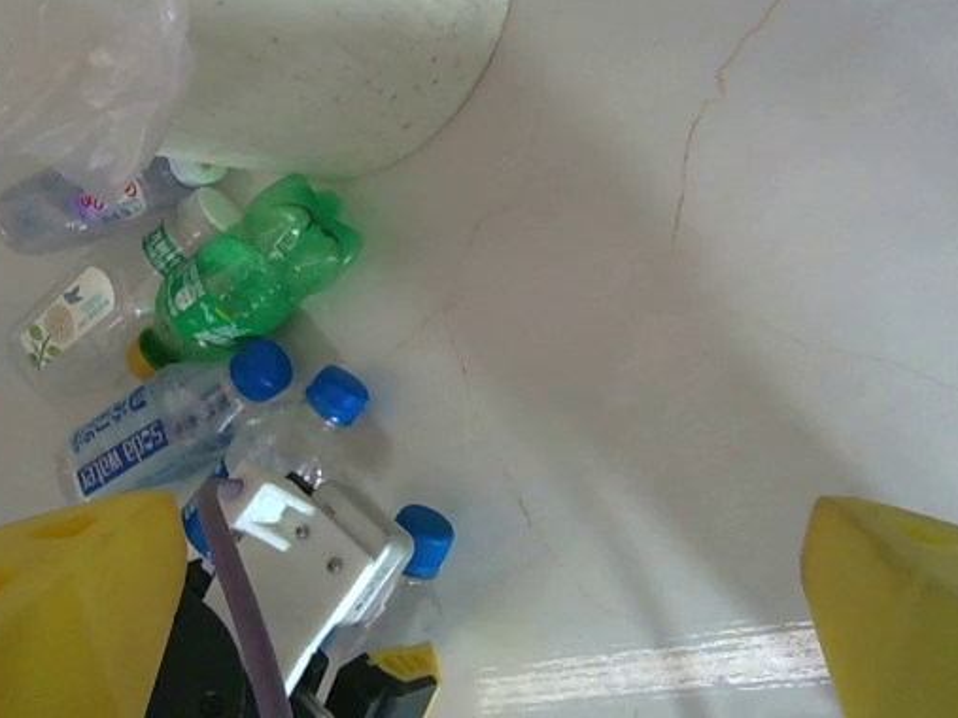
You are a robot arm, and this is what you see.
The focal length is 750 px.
Is the green bottle at x=242, y=284 thinner than 0.11 metres in width? (yes/no)

yes

Horizontally in the image, is the blue label at x=150, y=439 on the left or the right of the blue cap at x=431, y=529?

left

Find the green bottle at x=242, y=284 in the image. Is the blue cap at x=431, y=529 to the right or left of it?

right

